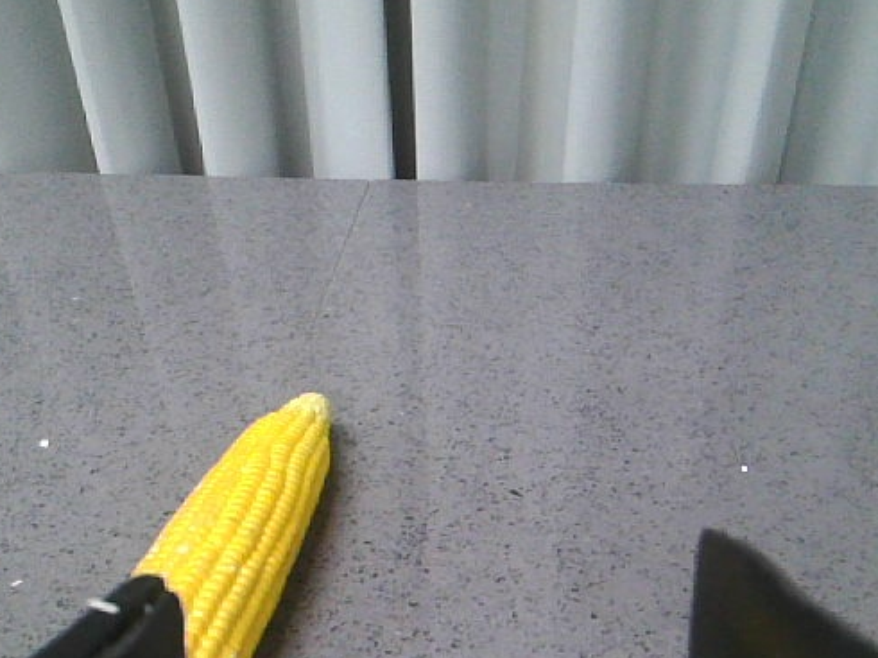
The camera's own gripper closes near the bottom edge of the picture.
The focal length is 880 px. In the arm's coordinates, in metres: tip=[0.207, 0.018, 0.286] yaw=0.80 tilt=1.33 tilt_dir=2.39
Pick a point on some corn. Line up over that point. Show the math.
Corn: pixel (226, 549)
Where the gripper would land: below the image
Gap right in the image ≈ -0.083 m
Gap up in the image ≈ 0.148 m
Image right, in the arm's axes = (cos(yaw), sin(yaw)) = (cos(0.80), sin(0.80)) = (0.697, 0.717)
Image up, in the arm's axes = (-sin(yaw), cos(yaw)) = (-0.717, 0.697)
Move = gap right * image right + gap up * image up = -0.083 * (0.697, 0.717) + 0.148 * (-0.717, 0.697) = (-0.164, 0.044) m
Goal = tip + move = (0.207, 0.018) + (-0.164, 0.044) = (0.043, 0.062) m
Length of the move = sqrt((-0.164)^2 + 0.044^2) = 0.170 m
Lined up before the move (within 0.02 m)? 0.170 >= 0.02, so no
